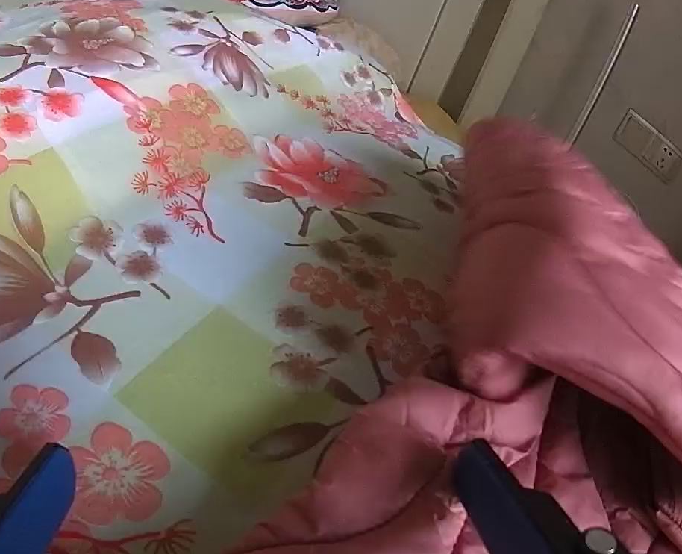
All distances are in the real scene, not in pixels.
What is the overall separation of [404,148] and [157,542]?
31.7 cm

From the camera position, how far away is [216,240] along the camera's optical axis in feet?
0.66

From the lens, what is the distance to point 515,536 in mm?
79

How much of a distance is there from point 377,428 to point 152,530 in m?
0.07

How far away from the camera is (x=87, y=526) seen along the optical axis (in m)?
0.10

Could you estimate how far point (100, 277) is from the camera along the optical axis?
16.1 centimetres

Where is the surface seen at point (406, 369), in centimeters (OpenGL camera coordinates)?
(2.7, -3.7, -18.4)

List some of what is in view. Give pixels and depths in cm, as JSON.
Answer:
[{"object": "floral cover", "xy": [7, 245], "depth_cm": 14.5}]

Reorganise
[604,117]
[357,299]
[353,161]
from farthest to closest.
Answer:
[604,117] → [353,161] → [357,299]

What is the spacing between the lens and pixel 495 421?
12.9cm

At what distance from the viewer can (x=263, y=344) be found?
0.17m

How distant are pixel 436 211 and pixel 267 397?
184mm

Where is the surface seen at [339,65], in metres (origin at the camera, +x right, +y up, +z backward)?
(0.004, 0.184, -0.371)

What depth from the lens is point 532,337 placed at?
123mm

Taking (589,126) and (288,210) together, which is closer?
(288,210)

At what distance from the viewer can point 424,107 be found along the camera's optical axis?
943 mm

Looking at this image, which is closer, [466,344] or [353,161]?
[466,344]

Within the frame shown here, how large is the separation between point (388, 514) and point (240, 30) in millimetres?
336
